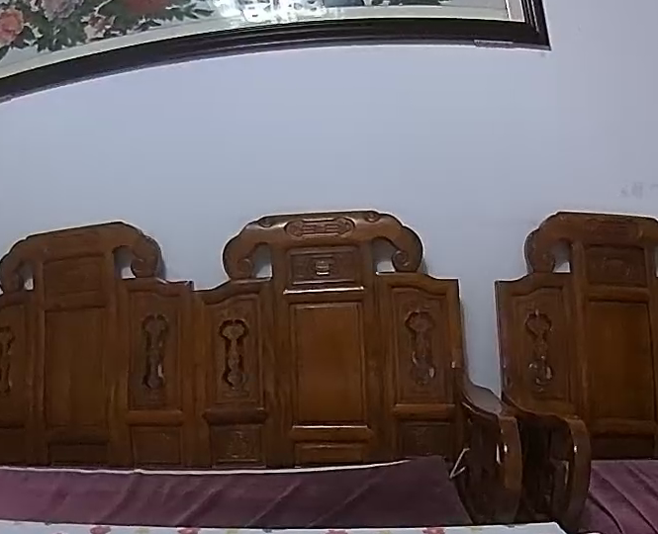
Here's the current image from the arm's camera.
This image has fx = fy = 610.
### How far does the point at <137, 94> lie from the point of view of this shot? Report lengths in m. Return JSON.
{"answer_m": 1.691}

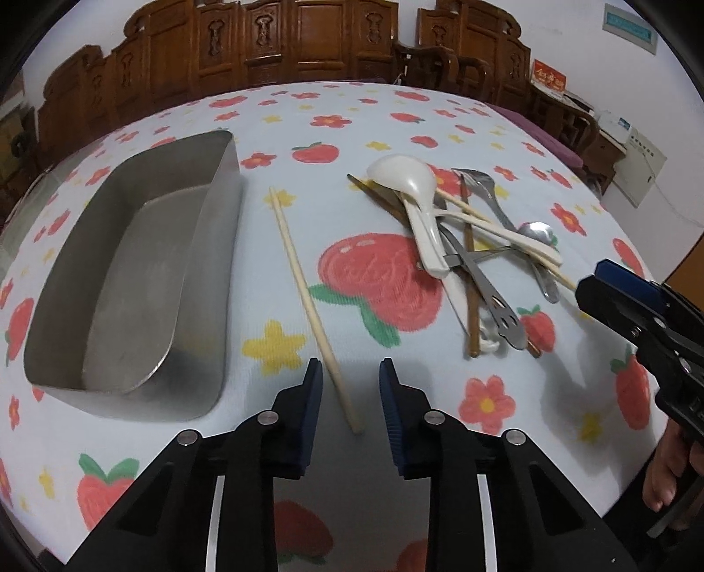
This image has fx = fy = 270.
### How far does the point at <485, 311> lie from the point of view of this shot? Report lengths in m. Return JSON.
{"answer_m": 0.156}

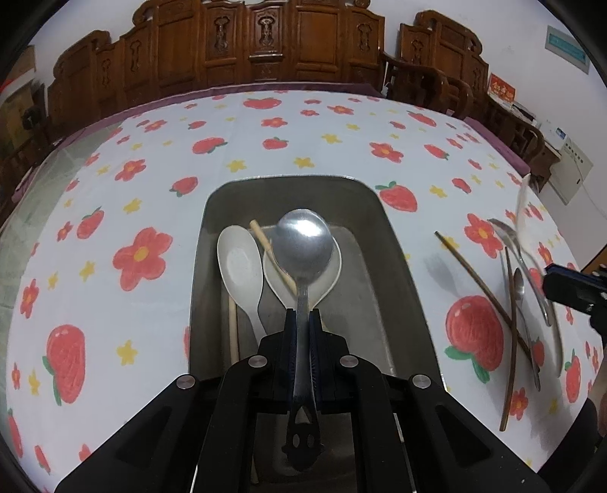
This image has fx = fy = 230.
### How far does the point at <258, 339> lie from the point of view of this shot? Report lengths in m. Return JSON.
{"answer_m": 0.149}

